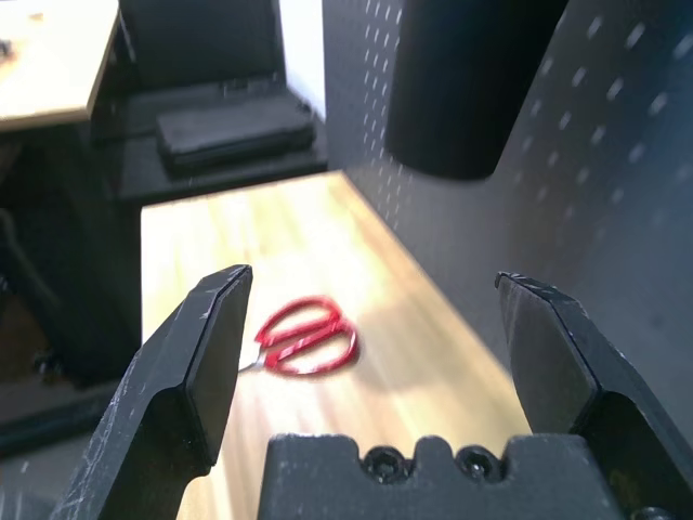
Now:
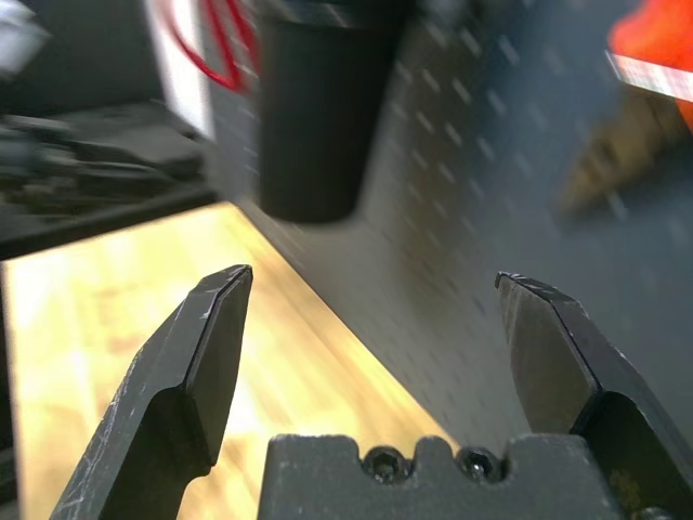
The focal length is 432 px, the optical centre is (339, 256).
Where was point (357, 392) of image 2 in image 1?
[458, 373]
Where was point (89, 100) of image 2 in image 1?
[214, 73]
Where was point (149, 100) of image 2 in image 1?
[272, 74]
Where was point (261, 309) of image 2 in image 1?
[364, 277]
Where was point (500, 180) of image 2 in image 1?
[676, 141]
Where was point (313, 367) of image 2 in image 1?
[413, 341]
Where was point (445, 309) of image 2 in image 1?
[575, 292]
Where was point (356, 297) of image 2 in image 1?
[466, 274]
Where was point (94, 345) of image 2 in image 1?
hidden
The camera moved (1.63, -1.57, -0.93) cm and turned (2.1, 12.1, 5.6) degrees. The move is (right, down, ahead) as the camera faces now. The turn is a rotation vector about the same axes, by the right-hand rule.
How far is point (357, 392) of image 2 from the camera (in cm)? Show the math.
In image 1: (458, 373)
Lens distortion: small
With the camera's turn undone = (458, 373) rotated by (-2.1, -12.1, -5.6) degrees = (376, 378)
Disparity in x = 376 − 357 = 19 px
Pixels from centre = 376 − 339 = 37 px
Depth = (focal length × move right − pixels from centre × move ahead) / disparity = (432 × 1.63 − 37 × (-0.93)) / 19 = (704.16 − (-34.41)) / 19 = 738.57 / 19 = 38.9 cm
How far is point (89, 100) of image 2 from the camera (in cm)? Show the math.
In image 1: (214, 73)
Lens distortion: small
With the camera's turn undone = (214, 73) rotated by (-2.1, -12.1, -5.6) degrees = (91, 94)
Disparity in y = 94 − 100 = -6 px, too small to triangulate
Depth by eye ≈ 132.3 cm
